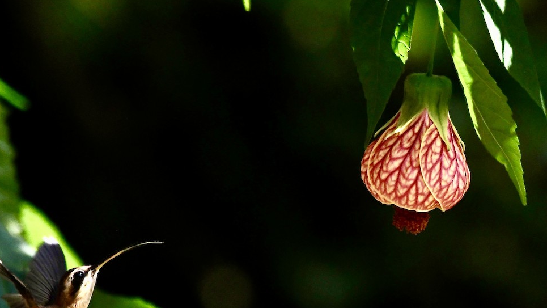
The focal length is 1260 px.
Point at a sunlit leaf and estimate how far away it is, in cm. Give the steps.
Position in the image: (486, 104)
Edge pixels: (439, 4), (525, 203)
Size in pixels = sqrt((525 - 439)^2 + (203 - 4)^2) = 217 px
Real size: about 8.1 cm
Distance = focal length * real size / size in pixels = 1260 * 8.1 / 217 = 47.0 cm
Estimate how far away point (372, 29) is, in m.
0.473
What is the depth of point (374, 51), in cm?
47.2
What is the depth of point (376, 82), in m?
0.466
